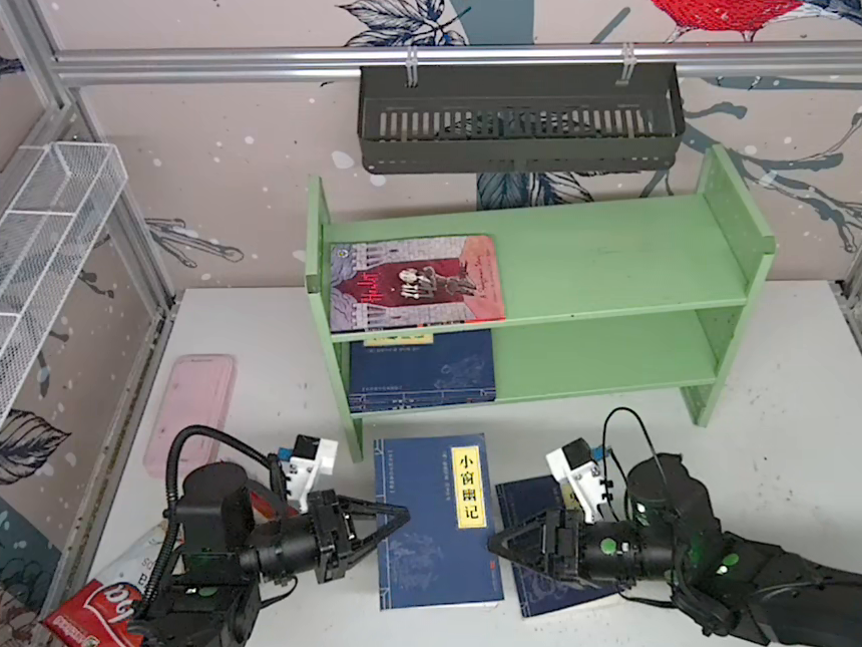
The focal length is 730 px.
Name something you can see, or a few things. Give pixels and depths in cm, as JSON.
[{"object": "pink Hamlet book", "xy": [379, 283], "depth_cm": 84.2}, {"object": "green wooden shelf", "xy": [624, 293], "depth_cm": 86.1}, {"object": "black hanging basket", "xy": [472, 117], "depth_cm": 107.6}]
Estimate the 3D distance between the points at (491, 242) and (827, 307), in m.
0.664
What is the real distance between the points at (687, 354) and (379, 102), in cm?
52.5
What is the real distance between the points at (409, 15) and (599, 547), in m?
0.688
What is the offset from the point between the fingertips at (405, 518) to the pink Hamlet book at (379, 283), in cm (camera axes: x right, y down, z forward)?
-3.7, -25.6, 7.0
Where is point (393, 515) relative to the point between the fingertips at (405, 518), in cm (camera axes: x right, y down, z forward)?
-1.2, -0.5, -1.0
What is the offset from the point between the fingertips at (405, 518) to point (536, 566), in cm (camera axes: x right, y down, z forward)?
13.3, 3.2, -6.6
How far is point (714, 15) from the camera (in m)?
0.932
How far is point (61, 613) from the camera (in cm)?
85.4
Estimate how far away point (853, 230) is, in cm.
119.0
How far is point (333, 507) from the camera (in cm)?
72.1
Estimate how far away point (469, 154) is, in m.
0.912
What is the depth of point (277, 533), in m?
0.710
